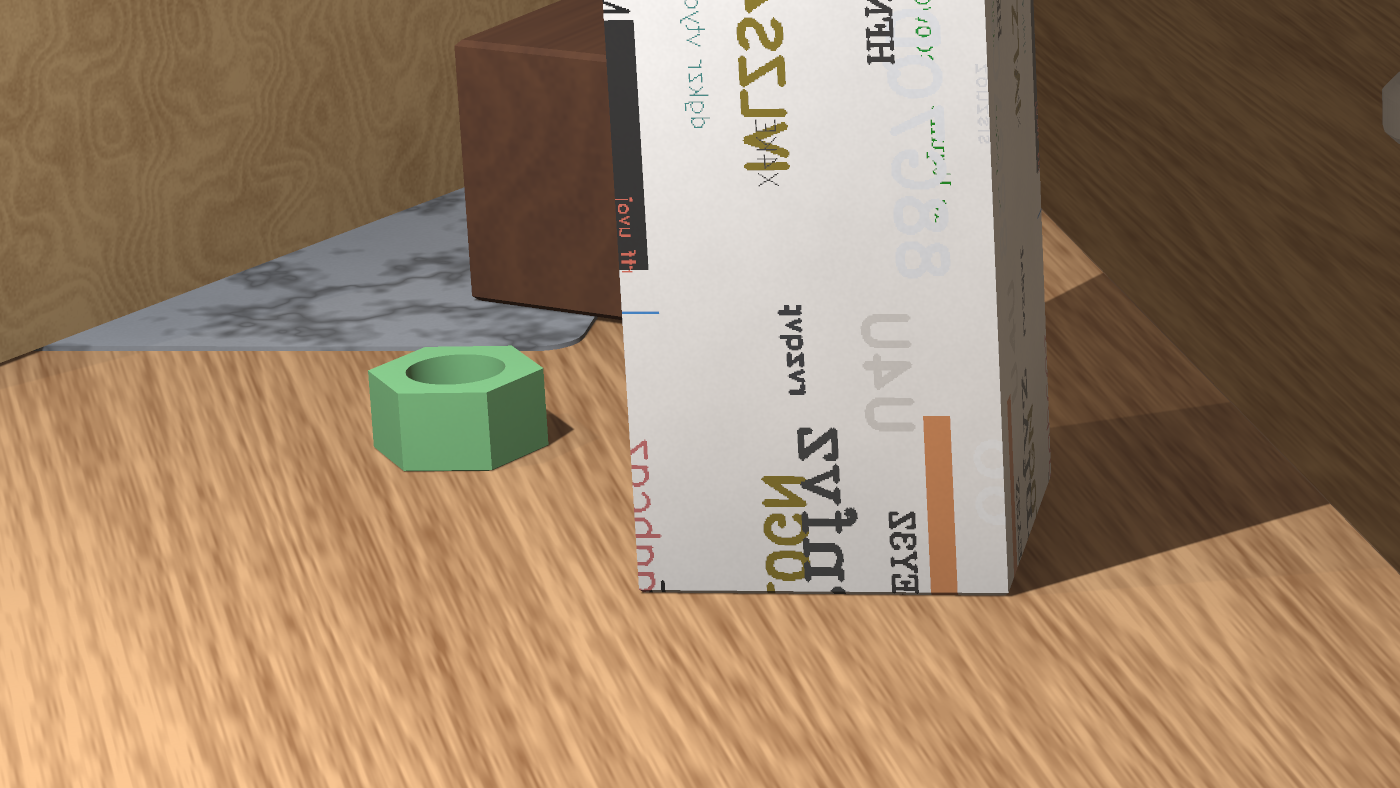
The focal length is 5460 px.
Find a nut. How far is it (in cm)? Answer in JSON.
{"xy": [458, 408], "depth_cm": 111.8}
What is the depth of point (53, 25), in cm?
120.8
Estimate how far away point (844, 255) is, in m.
1.017
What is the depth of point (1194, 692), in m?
0.979
